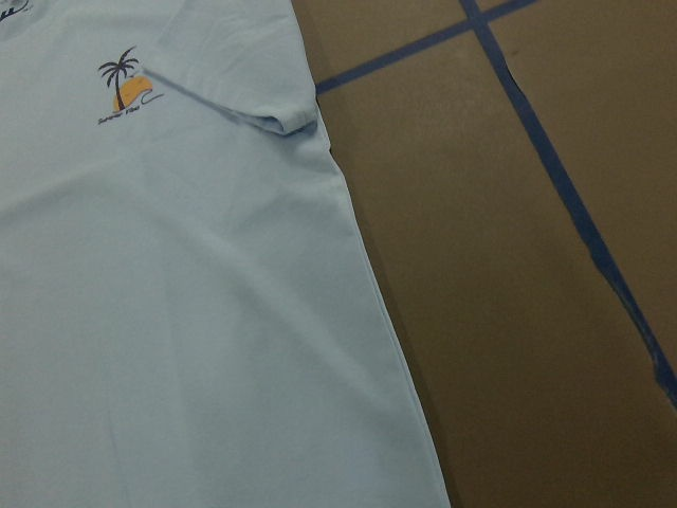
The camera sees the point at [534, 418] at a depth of 25.7 centimeters.
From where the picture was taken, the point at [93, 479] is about 31.3 centimeters away.
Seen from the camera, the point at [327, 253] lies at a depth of 31.7 centimeters.
